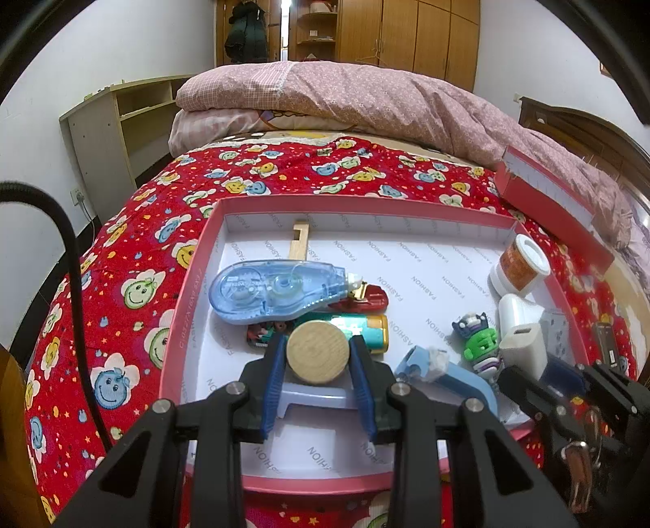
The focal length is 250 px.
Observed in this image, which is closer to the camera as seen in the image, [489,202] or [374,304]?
[374,304]

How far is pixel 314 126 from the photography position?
53.9cm

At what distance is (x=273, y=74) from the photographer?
1.636ft

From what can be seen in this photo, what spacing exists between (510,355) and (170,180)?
42.7 cm

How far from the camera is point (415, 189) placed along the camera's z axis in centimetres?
29.5

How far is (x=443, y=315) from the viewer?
15.2 centimetres

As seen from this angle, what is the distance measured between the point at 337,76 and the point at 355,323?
0.695m

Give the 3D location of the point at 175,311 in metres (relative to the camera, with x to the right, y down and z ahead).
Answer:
(-0.069, 0.017, 0.109)

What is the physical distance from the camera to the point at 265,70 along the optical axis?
1.681 ft

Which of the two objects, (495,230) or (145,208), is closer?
(495,230)

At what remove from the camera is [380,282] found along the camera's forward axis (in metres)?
0.167

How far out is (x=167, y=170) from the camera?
0.351m

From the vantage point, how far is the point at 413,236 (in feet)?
0.649

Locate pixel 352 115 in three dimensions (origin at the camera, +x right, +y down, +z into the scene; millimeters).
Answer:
(93, -394, 510)

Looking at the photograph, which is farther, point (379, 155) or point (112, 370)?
point (379, 155)

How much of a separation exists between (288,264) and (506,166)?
1.362 feet

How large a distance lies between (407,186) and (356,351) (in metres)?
0.274

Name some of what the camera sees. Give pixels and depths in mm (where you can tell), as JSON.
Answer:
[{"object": "pink box", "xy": [190, 284], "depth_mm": 127}, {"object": "wardrobe", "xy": [406, 36]}, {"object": "red bedspread", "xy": [134, 252], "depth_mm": 183}]
